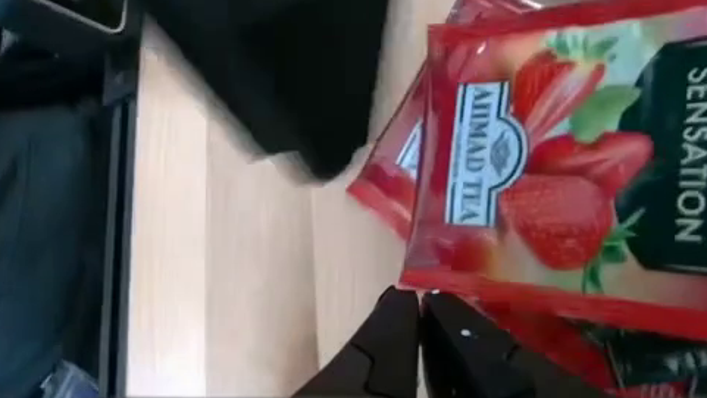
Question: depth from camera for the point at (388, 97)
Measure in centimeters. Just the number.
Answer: 14.3

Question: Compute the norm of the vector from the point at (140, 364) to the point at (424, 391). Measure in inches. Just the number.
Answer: 4.6

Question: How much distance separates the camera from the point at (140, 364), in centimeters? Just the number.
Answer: 17.8

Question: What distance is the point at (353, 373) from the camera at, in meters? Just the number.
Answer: 0.064

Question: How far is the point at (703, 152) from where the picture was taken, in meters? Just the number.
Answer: 0.081

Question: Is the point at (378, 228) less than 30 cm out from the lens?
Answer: Yes.

